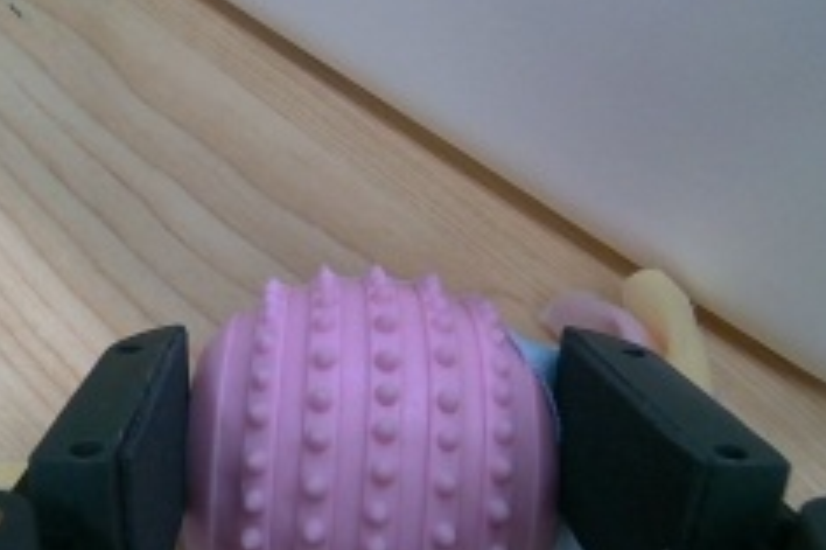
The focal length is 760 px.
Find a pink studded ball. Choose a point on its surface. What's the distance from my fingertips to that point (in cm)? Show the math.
Where the fingertips would meet: pixel (370, 404), depth ≈ 11.2 cm
Pink studded ball: pixel (376, 457), depth ≈ 9.1 cm
Forward = object depth - fingertip depth = 9.1 - 11.2 = -2.1 cm
Right of the fingertips ≈ -0.1 cm
Down from the fingertips ≈ 0.5 cm
Distance = √(forward² + right² + down²) = √((-2.1)² + (-0.1)² + 0.5²) = 2.2 cm
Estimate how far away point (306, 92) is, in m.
0.182
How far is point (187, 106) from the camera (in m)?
0.179
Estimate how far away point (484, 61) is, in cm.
14.3
